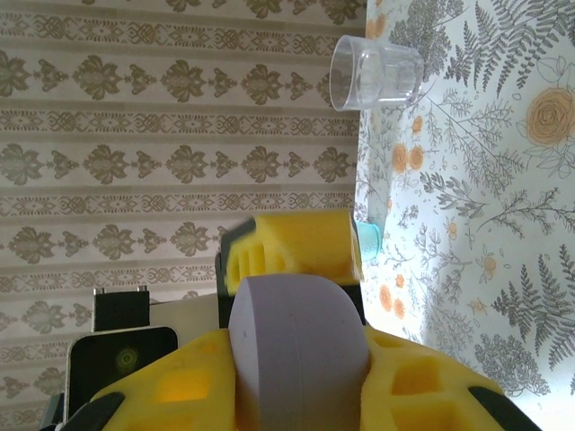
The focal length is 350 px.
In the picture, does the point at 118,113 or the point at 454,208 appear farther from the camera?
the point at 118,113

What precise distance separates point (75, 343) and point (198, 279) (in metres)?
0.569

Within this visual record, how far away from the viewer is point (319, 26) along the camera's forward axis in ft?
2.021

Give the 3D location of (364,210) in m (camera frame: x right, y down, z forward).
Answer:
(0.123, -0.008, 0.581)

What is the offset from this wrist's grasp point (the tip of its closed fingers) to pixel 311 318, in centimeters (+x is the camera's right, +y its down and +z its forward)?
(0.3, -1.4, -1.8)

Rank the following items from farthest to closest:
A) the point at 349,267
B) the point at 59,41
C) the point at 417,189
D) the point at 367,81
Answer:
the point at 59,41 > the point at 417,189 > the point at 367,81 > the point at 349,267

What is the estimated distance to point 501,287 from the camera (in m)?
0.298

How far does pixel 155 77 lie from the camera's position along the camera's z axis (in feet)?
1.920

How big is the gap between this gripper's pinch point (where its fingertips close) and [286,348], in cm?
2.5

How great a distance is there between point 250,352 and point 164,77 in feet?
2.012

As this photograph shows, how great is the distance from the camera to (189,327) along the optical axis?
166mm

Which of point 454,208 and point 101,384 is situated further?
point 454,208

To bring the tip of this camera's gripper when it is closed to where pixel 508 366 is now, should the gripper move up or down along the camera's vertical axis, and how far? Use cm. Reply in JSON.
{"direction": "down", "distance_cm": 9.3}

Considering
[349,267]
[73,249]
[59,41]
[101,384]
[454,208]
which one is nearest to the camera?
[101,384]

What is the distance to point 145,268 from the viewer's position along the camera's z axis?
66.0cm

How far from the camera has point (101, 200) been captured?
2.022 feet

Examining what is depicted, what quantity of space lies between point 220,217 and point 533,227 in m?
0.510

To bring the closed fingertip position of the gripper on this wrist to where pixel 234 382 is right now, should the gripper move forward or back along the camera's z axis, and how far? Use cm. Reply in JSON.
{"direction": "back", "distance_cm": 1.7}

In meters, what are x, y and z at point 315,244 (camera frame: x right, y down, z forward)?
(0.008, 0.009, 0.107)

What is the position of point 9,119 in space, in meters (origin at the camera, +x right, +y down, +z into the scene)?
(-0.451, -0.153, 0.558)

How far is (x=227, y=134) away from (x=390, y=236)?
13.28 inches

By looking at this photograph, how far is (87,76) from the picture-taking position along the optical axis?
22.24 inches

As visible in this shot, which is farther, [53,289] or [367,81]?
[53,289]

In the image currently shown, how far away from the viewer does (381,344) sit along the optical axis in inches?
3.21

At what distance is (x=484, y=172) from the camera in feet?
1.027

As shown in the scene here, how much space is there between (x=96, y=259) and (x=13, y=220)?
0.483 ft

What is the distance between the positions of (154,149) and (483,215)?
522 mm
